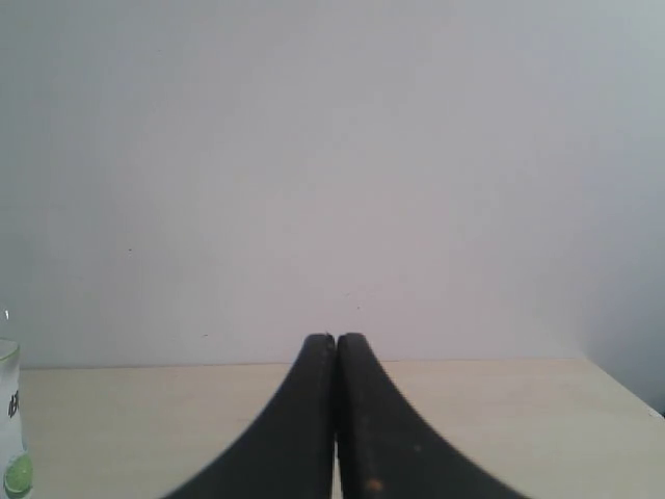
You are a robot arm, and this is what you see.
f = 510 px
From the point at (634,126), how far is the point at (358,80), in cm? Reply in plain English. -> Between the point at (634,126) and the point at (358,80), the distance is 35.5 cm.
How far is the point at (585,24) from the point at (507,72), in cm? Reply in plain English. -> A straight line from the point at (585,24) to the point at (507,72) would be 10.4 cm long.
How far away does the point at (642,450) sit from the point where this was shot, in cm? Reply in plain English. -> The estimated depth of the point at (642,450) from the camera is 54.1 cm.
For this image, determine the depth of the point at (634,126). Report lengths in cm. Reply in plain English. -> The z-distance from the camera to the point at (634,126) is 65.5 cm.
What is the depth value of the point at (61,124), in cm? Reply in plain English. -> From the lens, the point at (61,124) is about 61.5 cm away.
